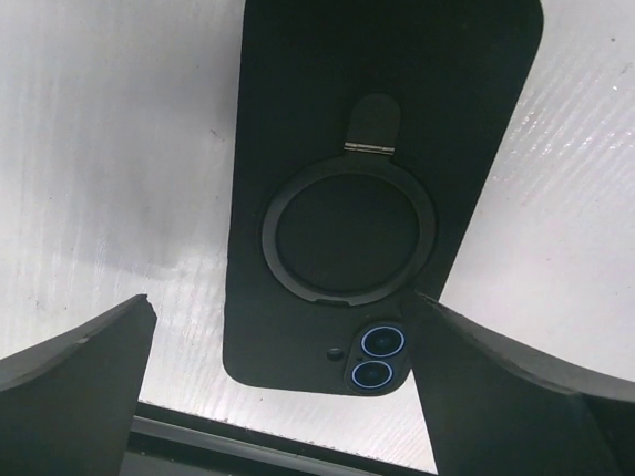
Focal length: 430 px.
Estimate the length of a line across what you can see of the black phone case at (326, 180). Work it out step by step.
Real size: about 7.5 cm
Edge pixels: (234, 174), (480, 191)
Apparent size = sqrt((480 - 234)^2 + (191 - 174)^2) = 247 px
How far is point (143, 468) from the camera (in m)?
0.224
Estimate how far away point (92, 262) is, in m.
0.159
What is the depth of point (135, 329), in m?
0.130
